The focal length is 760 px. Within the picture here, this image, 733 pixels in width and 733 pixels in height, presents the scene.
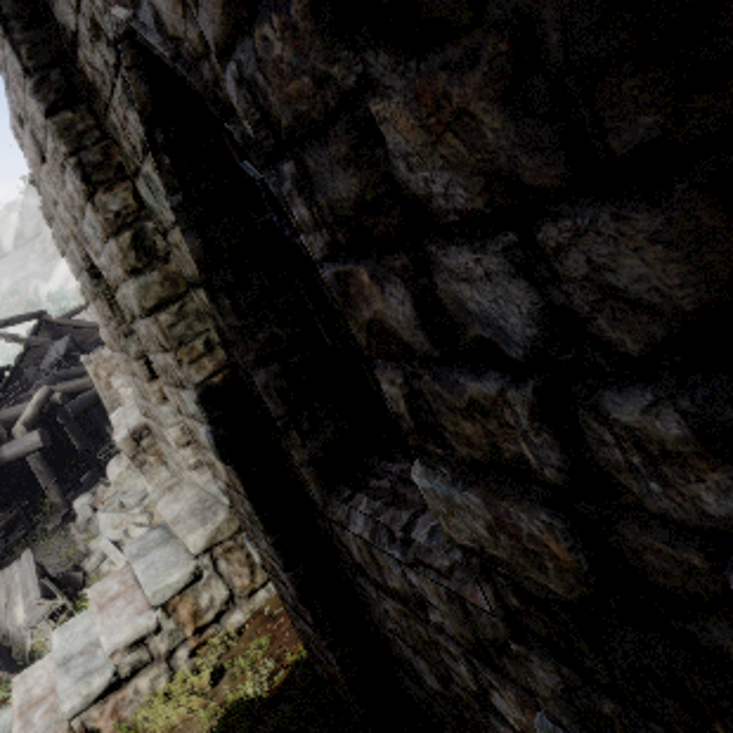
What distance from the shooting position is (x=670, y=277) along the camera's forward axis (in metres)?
1.20

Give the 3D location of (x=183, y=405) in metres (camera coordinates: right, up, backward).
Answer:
(-1.64, -0.33, -6.59)

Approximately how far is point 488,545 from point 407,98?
1300 mm

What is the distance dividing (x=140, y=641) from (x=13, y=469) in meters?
15.7

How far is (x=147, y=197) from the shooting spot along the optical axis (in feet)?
17.7

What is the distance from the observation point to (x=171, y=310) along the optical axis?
18.8 feet

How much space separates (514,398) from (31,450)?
21034 millimetres

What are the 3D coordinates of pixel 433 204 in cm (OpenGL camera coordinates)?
(14, 35, -161)

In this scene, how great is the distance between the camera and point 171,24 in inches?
129

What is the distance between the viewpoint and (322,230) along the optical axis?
213 centimetres

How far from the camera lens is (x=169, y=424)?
37.8ft

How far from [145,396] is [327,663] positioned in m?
6.89

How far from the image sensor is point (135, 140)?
191 inches

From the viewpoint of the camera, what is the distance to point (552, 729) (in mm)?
2612

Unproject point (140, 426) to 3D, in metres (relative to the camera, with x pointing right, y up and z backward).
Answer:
(-4.44, -1.15, -14.41)

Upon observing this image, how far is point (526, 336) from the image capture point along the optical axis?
1590 mm
